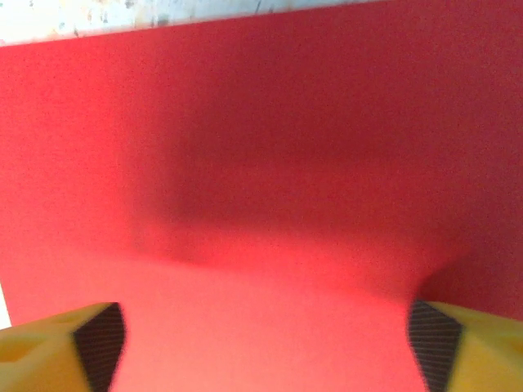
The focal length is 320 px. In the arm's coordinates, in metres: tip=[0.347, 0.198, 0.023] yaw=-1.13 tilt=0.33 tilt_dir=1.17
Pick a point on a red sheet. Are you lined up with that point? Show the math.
Red sheet: at (260, 181)
Going straight down, the gripper lands at: (276, 295)
Error right in the picture ≈ -0.004 m
Error up in the picture ≈ 0.038 m
Picture right, in the arm's axes = (cos(yaw), sin(yaw)) = (cos(-1.13), sin(-1.13)) = (0.427, -0.904)
Picture up, in the arm's axes = (-sin(yaw), cos(yaw)) = (0.904, 0.427)
Move = error right × picture right + error up × picture up = -0.004 × (0.427, -0.904) + 0.038 × (0.904, 0.427) = (0.033, 0.020) m
Target = tip + move = (0.347, 0.198) + (0.033, 0.020) = (0.380, 0.218) m
Length of the move = √(0.033² + 0.020²) = 0.039 m
Lined up (within 0.02 m)? 0.039 ≥ 0.02, so no
